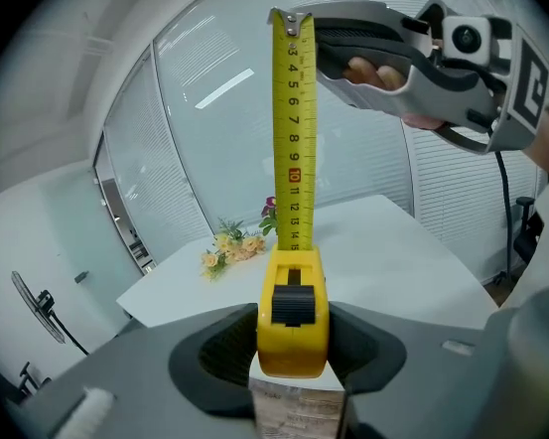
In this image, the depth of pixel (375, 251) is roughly 10.1 in.
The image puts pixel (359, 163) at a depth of 21.0 in.
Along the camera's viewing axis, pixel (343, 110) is 19.0 in out.
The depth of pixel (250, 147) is 26.0 in.
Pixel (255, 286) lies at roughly 12.2 in from the camera.
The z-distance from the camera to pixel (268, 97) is 21.7 in.
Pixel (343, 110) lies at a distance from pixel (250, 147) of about 16.6 in.
